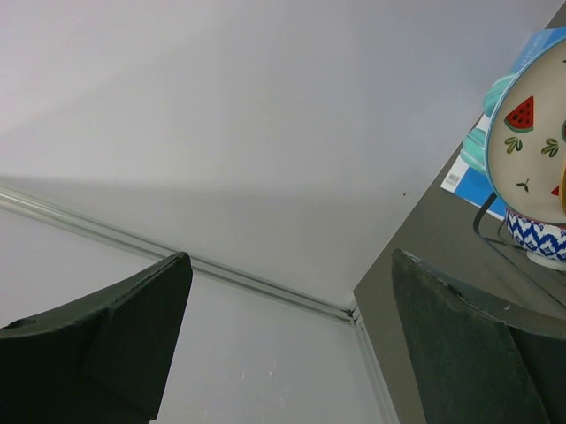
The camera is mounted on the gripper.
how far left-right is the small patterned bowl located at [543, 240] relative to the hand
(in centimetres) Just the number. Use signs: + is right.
25

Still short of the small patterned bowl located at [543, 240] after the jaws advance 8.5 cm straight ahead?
Yes.

